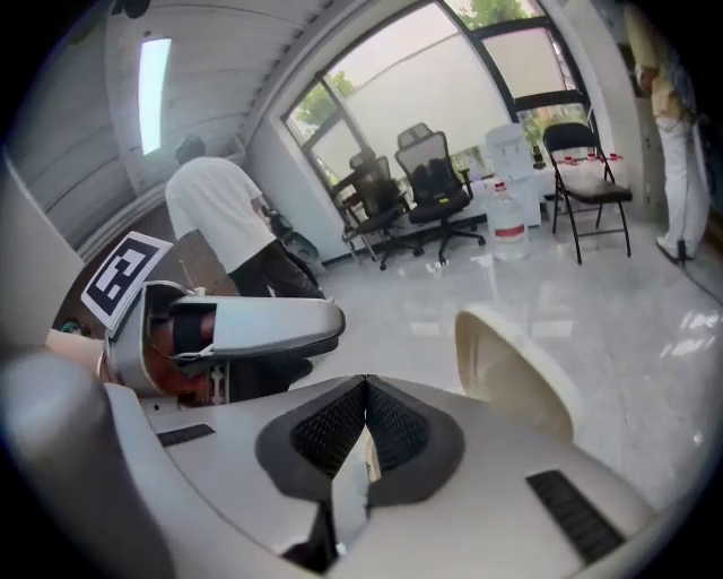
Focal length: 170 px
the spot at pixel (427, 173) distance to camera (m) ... 1.3
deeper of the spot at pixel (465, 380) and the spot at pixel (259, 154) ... spot at pixel (259, 154)
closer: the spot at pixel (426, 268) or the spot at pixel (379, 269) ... spot at pixel (426, 268)
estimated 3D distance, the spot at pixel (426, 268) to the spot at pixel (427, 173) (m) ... 0.9
